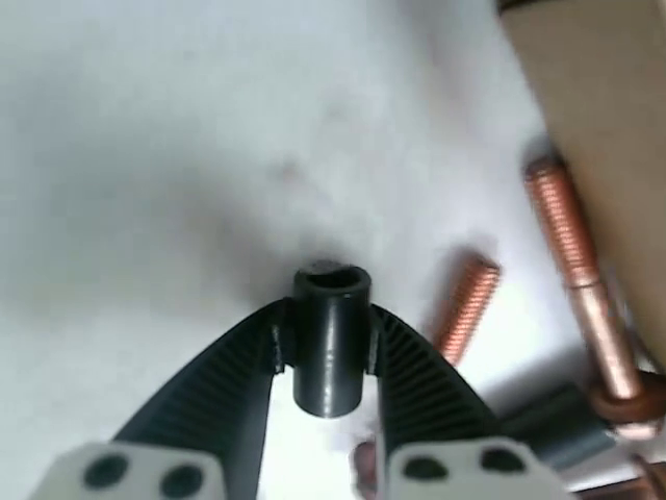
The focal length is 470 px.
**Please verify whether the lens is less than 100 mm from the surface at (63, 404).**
no

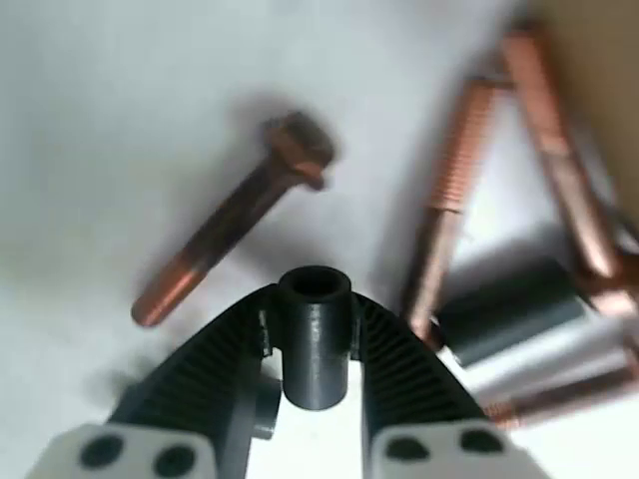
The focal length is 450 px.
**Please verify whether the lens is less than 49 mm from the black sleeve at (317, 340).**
no

